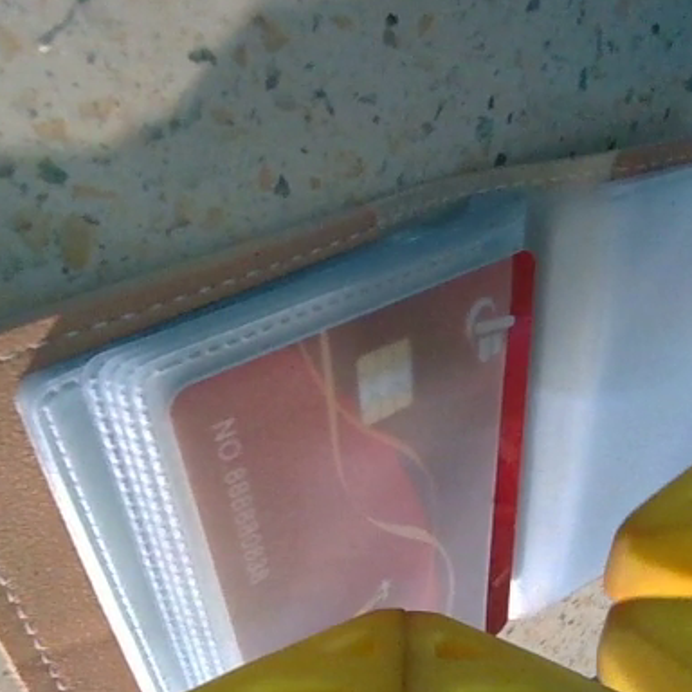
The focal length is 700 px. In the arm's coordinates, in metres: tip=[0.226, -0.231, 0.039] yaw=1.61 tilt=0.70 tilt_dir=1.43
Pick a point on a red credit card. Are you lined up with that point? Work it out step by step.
Red credit card: at (341, 485)
Where the gripper would land, going straight down: (337, 582)
Offset right in the image ≈ 0.003 m
Offset up in the image ≈ 0.017 m
Image right, in the arm's axes = (cos(yaw), sin(yaw)) = (cos(1.61), sin(1.61)) = (-0.039, 0.999)
Image up, in the arm's axes = (-sin(yaw), cos(yaw)) = (-0.999, -0.039)
Move = offset right * image right + offset up * image up = 0.003 * (-0.039, 0.999) + 0.017 * (-0.999, -0.039) = (-0.017, 0.002) m
Goal = tip + move = (0.226, -0.231) + (-0.017, 0.002) = (0.209, -0.229) m
Distance to move = sqrt((-0.017)^2 + 0.002^2) = 0.017 m
Lined up (within 0.02 m)? 0.017 < 0.02, so yes
